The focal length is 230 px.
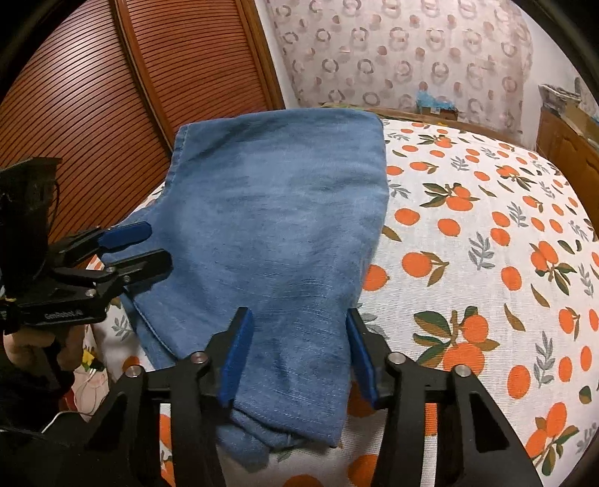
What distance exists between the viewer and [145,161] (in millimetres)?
701

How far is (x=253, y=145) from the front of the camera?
211mm

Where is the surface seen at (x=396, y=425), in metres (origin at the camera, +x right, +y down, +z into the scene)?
(0.026, 0.044, 0.045)

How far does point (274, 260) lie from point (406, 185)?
0.14 m

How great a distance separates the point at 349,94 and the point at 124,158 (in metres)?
1.86

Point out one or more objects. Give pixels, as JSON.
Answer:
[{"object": "slatted wooden door", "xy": [94, 112]}]

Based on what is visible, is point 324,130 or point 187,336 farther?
point 324,130

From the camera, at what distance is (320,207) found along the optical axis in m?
0.16

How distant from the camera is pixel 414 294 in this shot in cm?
12.4

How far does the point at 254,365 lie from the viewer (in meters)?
0.10

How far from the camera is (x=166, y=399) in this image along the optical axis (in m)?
0.06

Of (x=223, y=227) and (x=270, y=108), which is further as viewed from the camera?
(x=270, y=108)

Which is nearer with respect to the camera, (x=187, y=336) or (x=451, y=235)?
(x=187, y=336)

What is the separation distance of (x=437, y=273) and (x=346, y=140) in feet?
0.43

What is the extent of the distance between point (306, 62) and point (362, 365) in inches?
92.04

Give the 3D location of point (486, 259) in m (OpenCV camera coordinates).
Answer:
(0.131, 0.001, 0.122)

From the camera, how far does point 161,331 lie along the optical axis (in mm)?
117

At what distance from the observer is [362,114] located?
18.1 centimetres
